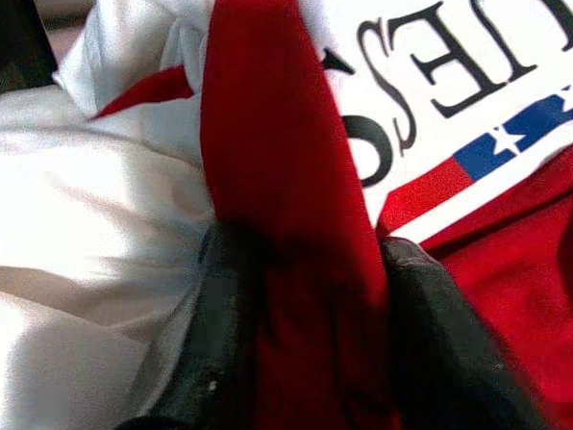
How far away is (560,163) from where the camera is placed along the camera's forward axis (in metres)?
0.112

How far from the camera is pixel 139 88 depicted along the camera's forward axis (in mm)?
117

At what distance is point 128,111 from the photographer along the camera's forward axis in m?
0.115

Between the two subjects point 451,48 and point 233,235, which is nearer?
point 233,235

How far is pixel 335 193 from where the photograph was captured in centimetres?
6.9

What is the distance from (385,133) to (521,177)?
0.051 m

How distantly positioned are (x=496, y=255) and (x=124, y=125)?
0.110m

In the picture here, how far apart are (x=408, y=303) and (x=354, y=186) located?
0.022 m

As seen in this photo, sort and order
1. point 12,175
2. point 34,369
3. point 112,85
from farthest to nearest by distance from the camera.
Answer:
point 112,85, point 12,175, point 34,369

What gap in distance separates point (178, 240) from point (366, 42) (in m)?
0.064

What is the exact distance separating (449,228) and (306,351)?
55mm

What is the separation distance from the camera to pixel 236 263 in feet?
0.237

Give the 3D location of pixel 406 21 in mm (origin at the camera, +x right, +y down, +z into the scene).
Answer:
(31, -50, 101)

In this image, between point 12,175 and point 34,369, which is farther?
point 12,175

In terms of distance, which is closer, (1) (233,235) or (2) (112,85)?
(1) (233,235)

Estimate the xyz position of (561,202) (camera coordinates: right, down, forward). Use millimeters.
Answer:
(78, -4, 111)

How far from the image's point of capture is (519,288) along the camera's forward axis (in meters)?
0.103

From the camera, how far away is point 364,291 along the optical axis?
0.071 meters

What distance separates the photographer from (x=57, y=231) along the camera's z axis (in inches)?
3.61

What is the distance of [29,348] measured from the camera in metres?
0.072

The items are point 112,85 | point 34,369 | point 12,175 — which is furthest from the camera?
point 112,85

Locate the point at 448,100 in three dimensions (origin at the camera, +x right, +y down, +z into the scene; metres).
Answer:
(0.043, -0.030, 0.103)

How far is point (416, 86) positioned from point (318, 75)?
3.8cm
